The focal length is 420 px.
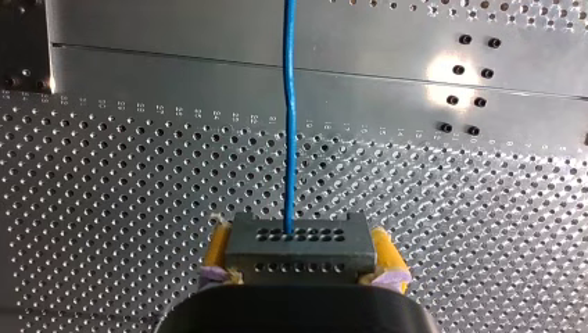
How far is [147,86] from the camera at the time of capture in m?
0.43

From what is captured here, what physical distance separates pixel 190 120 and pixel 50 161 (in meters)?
0.16

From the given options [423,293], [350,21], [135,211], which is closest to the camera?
[350,21]

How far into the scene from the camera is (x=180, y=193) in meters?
0.47

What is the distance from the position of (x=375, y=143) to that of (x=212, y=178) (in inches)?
7.23

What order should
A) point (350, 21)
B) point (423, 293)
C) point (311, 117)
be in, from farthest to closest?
point (423, 293), point (311, 117), point (350, 21)

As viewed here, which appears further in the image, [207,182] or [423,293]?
[423,293]

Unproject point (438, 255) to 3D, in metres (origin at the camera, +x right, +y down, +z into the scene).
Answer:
(0.171, 0.093, 0.499)

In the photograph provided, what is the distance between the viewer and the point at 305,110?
1.456 feet

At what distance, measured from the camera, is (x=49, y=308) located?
20.32 inches

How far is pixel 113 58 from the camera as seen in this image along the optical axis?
1.398 feet

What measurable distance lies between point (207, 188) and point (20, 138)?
0.671 ft

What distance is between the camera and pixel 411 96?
0.44 m

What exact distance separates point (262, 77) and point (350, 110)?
9.8cm

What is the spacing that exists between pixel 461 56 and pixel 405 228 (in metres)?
0.20

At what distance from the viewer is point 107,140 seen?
0.45 meters

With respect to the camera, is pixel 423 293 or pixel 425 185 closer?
pixel 425 185

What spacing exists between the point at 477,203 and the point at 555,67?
162 millimetres

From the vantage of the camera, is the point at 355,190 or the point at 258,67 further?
the point at 355,190

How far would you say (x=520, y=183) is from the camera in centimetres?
47.2

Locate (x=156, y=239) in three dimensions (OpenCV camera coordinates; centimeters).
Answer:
(-16.3, 7.1, 48.8)

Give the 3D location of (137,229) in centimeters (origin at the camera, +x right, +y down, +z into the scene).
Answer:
(-18.2, 5.9, 48.4)

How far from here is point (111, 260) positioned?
1.633 ft
